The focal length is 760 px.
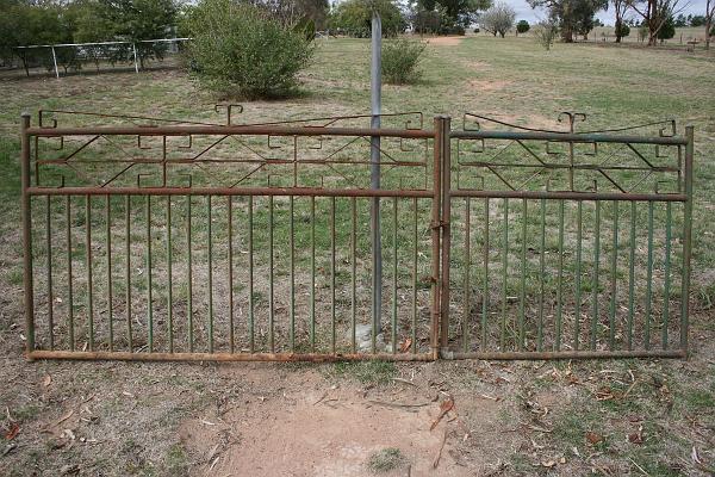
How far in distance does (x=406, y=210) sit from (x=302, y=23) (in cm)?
1759

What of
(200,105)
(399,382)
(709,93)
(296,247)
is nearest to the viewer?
(399,382)

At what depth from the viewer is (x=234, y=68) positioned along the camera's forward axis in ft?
49.0

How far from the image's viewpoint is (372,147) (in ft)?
13.6

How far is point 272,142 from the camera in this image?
445 inches

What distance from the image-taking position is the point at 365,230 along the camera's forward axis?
6734 millimetres

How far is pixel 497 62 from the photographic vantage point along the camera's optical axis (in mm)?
26391

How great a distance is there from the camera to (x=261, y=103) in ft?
49.5

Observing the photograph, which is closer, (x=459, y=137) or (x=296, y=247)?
(x=459, y=137)

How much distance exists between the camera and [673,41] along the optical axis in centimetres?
5322

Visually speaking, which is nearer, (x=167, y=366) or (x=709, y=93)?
(x=167, y=366)

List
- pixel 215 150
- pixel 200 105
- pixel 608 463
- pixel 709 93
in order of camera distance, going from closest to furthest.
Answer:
1. pixel 608 463
2. pixel 215 150
3. pixel 200 105
4. pixel 709 93

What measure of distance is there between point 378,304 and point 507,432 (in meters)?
1.13

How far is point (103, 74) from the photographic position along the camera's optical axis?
20.4m

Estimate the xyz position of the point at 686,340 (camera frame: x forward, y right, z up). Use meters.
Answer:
(4.26, 1.85, -0.57)

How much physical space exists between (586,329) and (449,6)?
58095mm

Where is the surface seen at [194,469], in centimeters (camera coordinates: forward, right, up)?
(323, -69, -98)

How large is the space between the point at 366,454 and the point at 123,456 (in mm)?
1053

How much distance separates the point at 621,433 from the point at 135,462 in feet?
7.18

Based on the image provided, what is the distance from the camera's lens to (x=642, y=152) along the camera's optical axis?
11375mm

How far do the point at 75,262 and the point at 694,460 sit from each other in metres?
4.51

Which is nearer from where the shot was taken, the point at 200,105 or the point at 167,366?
the point at 167,366

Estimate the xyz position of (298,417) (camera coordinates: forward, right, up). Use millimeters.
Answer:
(3635, -282, -859)
